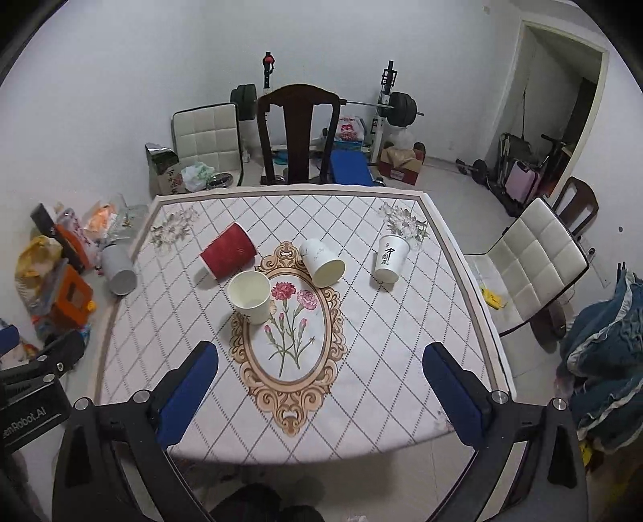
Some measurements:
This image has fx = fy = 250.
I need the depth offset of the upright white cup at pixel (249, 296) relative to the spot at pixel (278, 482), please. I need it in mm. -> -297 millimeters.
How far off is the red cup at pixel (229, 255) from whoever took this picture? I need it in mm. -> 477 millimeters.
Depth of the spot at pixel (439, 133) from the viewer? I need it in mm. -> 2191 millimeters.
